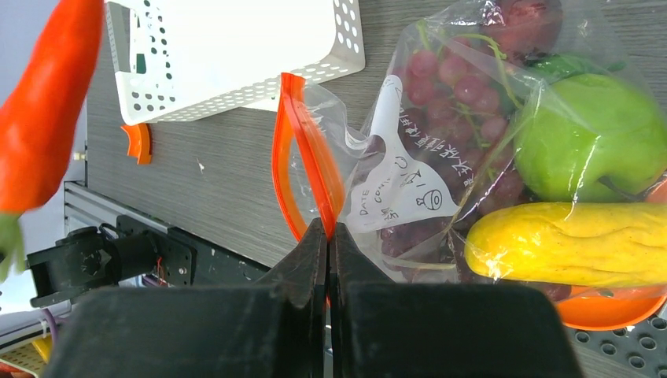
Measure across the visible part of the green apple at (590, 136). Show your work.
True size: about 7.7 cm
Endpoints: (590, 72), (590, 201)
Size in the image = 201 - 72 = 129 px
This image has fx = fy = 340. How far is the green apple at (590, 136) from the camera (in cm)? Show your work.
Distance = focal length * true size / size in the image = 340 * 7.7 / 129 = 20.3 cm
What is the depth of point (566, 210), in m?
0.194
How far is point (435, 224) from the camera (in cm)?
23.7
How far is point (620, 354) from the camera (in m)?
0.247
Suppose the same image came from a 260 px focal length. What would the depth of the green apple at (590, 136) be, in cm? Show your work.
Distance = focal length * true size / size in the image = 260 * 7.7 / 129 = 15.5 cm
